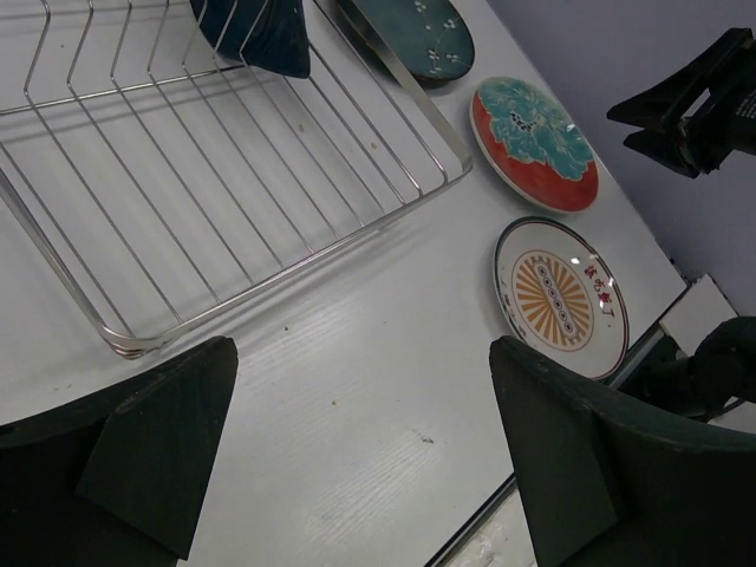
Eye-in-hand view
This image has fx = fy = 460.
(1) Give the lateral move that would center the gripper on the dark blue plate at (x=277, y=47). Use meters. Roughly is fine. Format: JSON Use signs: + is right.
Solution: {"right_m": -0.08}
(2) fingertips to the dark blue plate at (x=277, y=47), forward component along the approach axis only? Use meters. Roughly is fine. Format: JSON
Solution: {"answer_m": 0.32}
(3) Depth of the rack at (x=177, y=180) from the viewer? Use meters. Roughly is fine. Format: JSON
Solution: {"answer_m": 0.37}
(4) Can you see if the rack is left of the fingertips? Format: JSON
Solution: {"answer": true}
